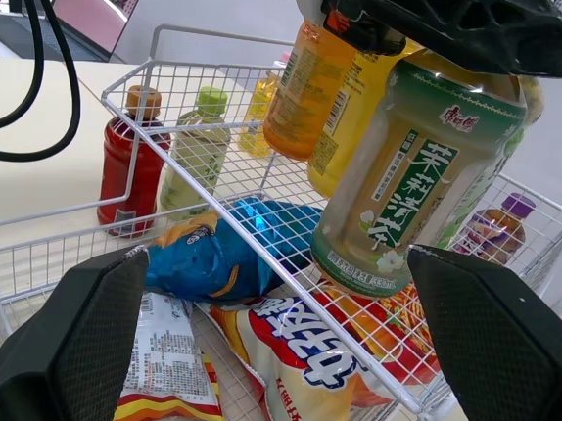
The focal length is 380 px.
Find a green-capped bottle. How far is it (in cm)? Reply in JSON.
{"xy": [445, 119], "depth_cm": 14.3}
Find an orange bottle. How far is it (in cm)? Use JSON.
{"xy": [319, 63], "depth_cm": 27.5}
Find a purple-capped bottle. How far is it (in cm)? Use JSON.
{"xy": [493, 235], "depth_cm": 45.3}
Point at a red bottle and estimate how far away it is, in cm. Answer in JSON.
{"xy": [118, 134], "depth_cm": 34.1}
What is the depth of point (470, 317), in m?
0.076
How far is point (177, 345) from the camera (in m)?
0.271
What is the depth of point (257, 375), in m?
0.282
